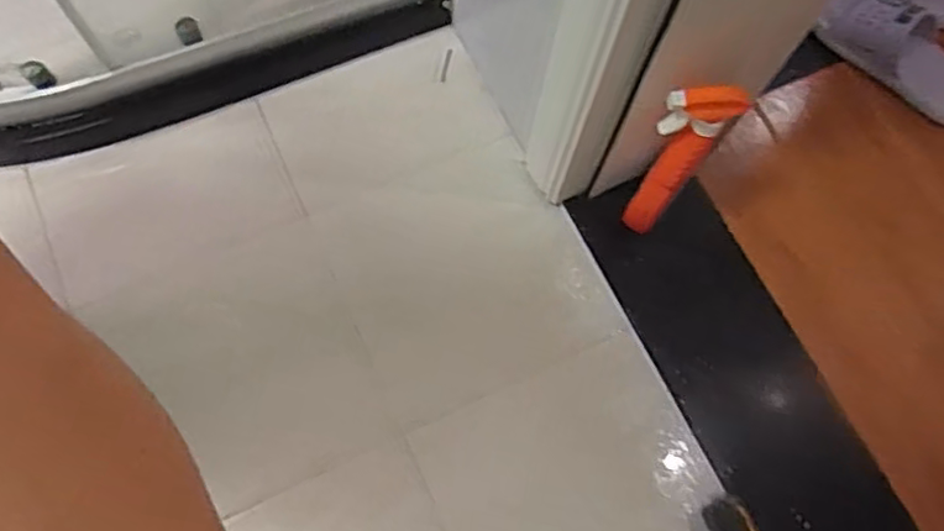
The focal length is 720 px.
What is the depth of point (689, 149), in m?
0.763
